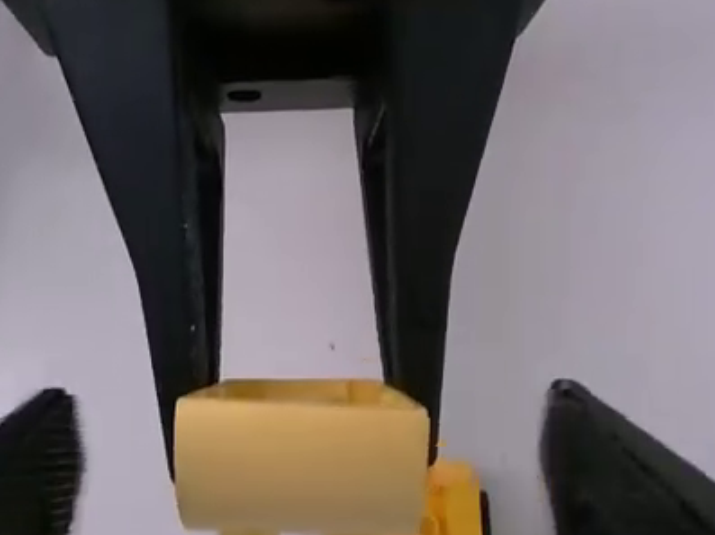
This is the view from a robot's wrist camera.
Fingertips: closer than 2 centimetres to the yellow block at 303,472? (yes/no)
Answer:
Yes
